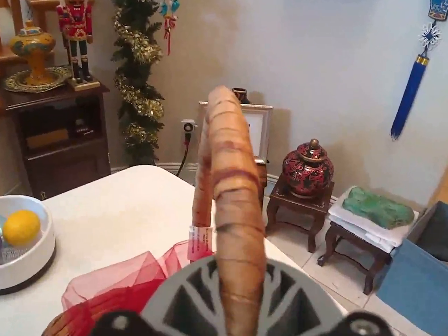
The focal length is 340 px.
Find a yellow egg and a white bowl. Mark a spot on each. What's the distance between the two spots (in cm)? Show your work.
Yellow egg: pixel (22, 224), depth ≈ 38.6 cm
White bowl: pixel (7, 277), depth ≈ 35.8 cm
Gap in the image plane ≈ 5.8 cm
Depth gap = 38.6 − 35.8 = 2.8 cm
Total distance = √(gap in the image plane² + depth gap²) = √(5.8² + 2.8²) = 6.4 cm
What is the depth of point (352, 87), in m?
1.37
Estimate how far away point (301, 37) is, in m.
1.37
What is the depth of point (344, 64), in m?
1.35
